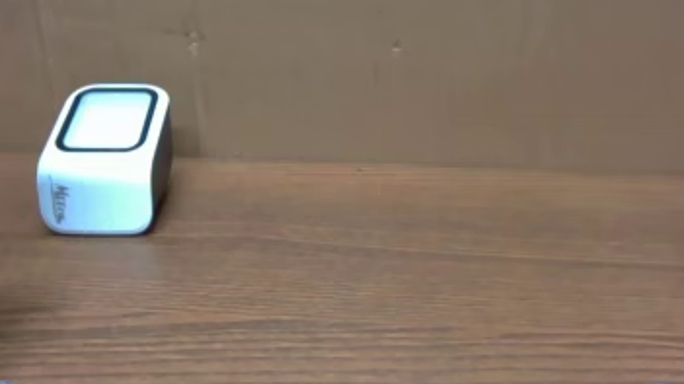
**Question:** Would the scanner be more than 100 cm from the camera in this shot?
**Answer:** no

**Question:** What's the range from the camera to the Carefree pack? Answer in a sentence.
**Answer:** I can't tell, because I don't see any Carefree pack.

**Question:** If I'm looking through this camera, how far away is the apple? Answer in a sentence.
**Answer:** I don't see the apple anywhere in the frame.

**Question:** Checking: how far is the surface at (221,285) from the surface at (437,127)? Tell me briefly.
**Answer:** 28.4 cm or so.

